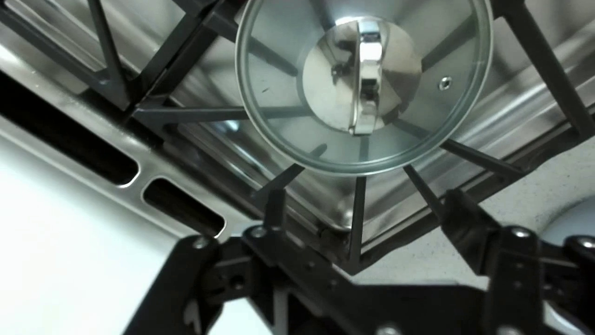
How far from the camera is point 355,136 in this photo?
10.58 inches

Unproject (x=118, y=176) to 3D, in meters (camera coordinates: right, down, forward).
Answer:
(-0.150, 0.006, 0.282)

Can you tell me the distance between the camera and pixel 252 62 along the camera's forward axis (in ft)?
0.788

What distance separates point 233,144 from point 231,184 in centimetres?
4.2

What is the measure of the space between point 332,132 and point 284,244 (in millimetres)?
174

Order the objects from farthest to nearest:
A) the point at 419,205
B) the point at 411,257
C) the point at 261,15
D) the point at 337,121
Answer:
the point at 411,257
the point at 419,205
the point at 337,121
the point at 261,15

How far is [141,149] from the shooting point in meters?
0.281

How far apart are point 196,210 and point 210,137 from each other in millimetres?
70

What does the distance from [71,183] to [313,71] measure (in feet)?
0.704

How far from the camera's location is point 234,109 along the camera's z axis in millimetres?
266

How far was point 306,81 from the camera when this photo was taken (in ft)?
0.790

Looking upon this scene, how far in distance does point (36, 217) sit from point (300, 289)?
0.272m

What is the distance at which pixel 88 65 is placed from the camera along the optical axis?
0.266m

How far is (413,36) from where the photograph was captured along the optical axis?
23.3 centimetres

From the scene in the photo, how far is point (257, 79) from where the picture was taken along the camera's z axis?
0.806 feet

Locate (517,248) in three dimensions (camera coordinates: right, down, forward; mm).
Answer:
(68, 25, 107)

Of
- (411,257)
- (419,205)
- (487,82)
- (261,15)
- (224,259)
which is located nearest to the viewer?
(224,259)

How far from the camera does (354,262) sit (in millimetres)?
361

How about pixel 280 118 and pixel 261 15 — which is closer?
pixel 261 15

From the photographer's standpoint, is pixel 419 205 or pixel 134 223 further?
pixel 419 205

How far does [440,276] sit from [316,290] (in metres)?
0.415

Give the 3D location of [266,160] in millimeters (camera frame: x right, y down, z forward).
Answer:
(-34, -9, 349)
